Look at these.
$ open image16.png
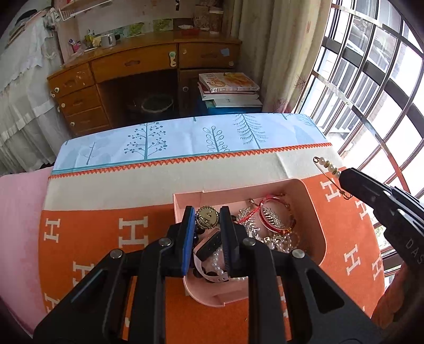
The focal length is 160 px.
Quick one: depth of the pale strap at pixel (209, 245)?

0.169 m

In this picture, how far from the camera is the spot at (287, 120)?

0.363 m

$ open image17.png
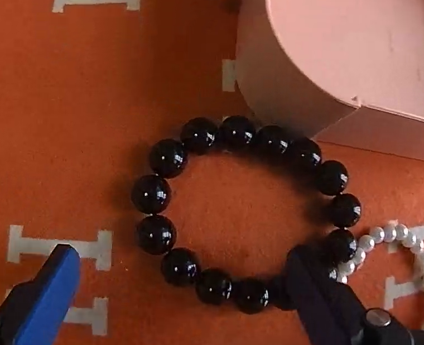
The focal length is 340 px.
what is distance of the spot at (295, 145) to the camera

0.141 m

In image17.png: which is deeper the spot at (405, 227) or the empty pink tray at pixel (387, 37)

the empty pink tray at pixel (387, 37)

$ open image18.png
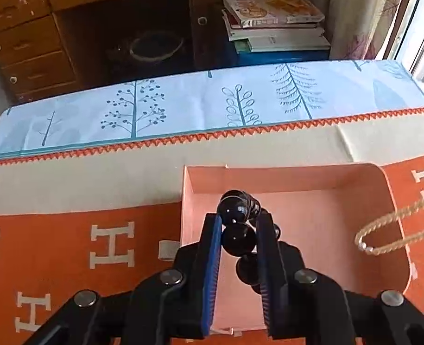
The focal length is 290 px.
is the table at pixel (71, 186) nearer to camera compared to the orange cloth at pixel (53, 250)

no

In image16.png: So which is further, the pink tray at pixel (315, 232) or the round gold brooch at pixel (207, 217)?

the pink tray

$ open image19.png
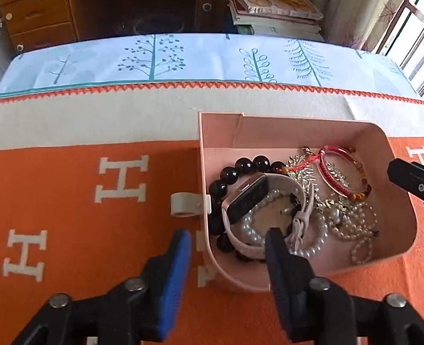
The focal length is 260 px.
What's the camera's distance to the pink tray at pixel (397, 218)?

0.188 m

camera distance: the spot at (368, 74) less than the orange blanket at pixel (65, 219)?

no

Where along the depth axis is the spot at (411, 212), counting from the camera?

0.173 m

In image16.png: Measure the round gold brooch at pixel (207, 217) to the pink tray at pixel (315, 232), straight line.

0.159 m

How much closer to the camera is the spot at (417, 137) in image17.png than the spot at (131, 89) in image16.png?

0.862 m

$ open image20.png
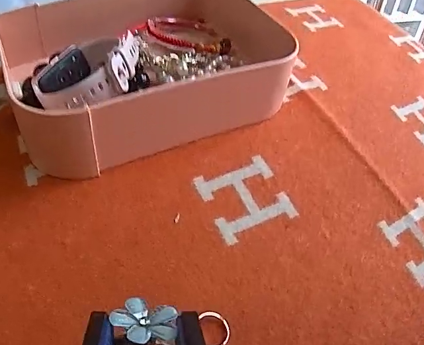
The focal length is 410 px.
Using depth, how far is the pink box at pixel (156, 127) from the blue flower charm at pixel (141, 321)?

0.124 m

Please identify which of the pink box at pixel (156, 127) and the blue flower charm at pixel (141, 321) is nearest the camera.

the blue flower charm

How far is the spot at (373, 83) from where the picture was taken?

0.311 m

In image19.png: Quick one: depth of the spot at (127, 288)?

0.077 m

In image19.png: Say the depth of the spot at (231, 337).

0.165 m

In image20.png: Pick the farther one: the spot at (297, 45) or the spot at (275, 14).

the spot at (275, 14)

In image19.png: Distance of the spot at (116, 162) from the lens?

0.226 m

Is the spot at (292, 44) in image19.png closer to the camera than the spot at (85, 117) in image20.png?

no

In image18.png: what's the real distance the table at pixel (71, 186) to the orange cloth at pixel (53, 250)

0.074 m

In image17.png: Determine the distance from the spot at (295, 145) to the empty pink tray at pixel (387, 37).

0.101 m

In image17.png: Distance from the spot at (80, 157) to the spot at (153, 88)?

0.043 m

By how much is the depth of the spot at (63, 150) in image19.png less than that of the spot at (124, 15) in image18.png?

0.811 m

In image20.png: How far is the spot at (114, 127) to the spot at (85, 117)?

0.020 m

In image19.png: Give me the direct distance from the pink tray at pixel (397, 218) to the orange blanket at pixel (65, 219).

0.290 m

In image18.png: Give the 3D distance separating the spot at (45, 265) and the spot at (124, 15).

1.114 m

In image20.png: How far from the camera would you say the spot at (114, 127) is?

0.200 m

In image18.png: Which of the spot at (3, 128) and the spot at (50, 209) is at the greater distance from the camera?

the spot at (3, 128)

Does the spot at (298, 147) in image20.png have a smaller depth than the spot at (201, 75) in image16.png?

yes

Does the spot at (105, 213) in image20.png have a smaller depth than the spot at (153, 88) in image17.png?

no

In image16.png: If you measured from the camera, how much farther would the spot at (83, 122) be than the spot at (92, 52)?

0.227 m

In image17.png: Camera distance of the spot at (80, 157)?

0.134 m

